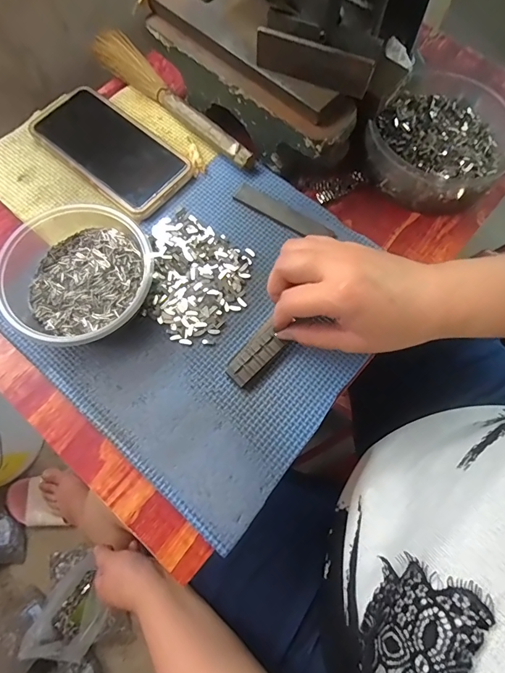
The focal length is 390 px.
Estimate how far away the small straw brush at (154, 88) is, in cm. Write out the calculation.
Edge pixels: (101, 32), (248, 168)
Actual size across the view: about 19.9 cm
Size in pixels = sqrt((248 - 101)^2 + (168 - 32)^2) = 200 px
Distance from the camera = focal length * actual size / size in pixels = 390 * 19.9 / 200 = 38.8 cm
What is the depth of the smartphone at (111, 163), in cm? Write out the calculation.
Edge pixels: (53, 104), (168, 200)
Actual size across the view: about 14.3 cm
Size in pixels = sqrt((168 - 53)^2 + (200 - 104)^2) = 150 px
Distance from the camera = focal length * actual size / size in pixels = 390 * 14.3 / 150 = 37.2 cm
